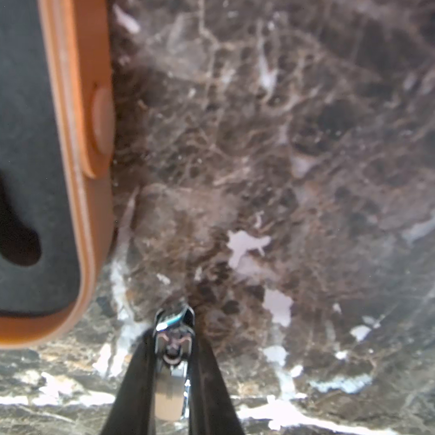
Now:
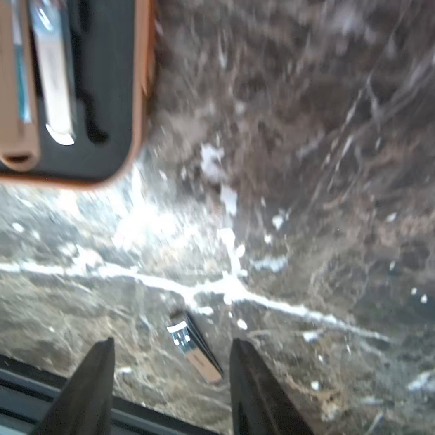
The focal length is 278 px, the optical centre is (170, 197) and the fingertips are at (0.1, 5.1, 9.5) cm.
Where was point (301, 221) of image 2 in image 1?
[399, 330]
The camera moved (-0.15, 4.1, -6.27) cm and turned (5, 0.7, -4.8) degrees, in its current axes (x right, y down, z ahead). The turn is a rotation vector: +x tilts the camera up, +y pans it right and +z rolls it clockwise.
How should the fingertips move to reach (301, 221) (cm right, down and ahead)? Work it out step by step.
Same point in image 1: (399, 330)
Lens distortion: small
Without the rotation = (399, 330) rotated by (-5, -0.7, 4.8) degrees = (391, 379)
Disparity in y = 379 - 221 = 158 px
Pixels from centre = 379 - 197 = 182 px
Depth = (focal length * move down - pixels from centre * move ahead) / disparity = (278 * 4.1 - 182 * (-6.27)) / 158 = (1139.8 - (-1141.14)) / 158 = 2280.94 / 158 = 14.4 cm
Right of the camera = (x - centre x) * depth / focal length = (301 - 170) * 14.4 / 278 = 6.8 cm
Down from the camera = (y - centre y) * depth / focal length = (221 - 197) * 14.4 / 278 = 1.2 cm
Offset = (right, down, depth) - fingertips = (6.8, 1.2, 14.4) - (0.1, 5.1, 9.5) = (6.7, -3.9, 4.9) cm
Between the fingers? no
